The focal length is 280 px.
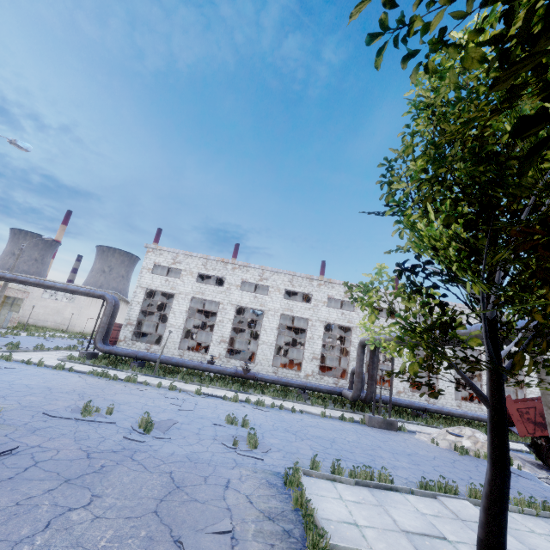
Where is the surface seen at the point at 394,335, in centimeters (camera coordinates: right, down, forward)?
(660, 336, 1524)

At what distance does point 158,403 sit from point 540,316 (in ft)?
45.0

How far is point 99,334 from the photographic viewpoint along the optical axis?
21.6m

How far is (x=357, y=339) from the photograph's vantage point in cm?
2738

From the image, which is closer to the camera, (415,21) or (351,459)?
(415,21)

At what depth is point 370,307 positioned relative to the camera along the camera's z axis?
5.99m

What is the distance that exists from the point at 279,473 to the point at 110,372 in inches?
594

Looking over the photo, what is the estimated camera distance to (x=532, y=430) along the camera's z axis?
43.2 feet

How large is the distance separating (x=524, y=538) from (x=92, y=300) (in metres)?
57.5

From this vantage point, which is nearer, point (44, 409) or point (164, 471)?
point (164, 471)

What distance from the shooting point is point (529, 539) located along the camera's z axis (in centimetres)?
656

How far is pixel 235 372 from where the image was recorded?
21500 mm

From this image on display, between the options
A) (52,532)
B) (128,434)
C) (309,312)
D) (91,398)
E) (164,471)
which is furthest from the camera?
(309,312)

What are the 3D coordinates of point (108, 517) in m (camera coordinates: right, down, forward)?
(-2.83, 4.14, 4.69)

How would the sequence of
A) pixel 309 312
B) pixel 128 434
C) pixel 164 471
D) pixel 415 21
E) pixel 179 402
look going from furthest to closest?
pixel 309 312, pixel 179 402, pixel 128 434, pixel 164 471, pixel 415 21

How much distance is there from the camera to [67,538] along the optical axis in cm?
410

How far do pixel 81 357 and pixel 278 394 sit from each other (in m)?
15.3

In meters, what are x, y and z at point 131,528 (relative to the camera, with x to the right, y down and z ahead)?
(-2.37, 4.18, 4.55)

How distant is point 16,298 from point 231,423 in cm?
3700

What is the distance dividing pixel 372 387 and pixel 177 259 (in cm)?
2119

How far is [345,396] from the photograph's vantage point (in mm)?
20969

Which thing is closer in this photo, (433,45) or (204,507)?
(433,45)

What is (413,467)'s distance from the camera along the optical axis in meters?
10.3
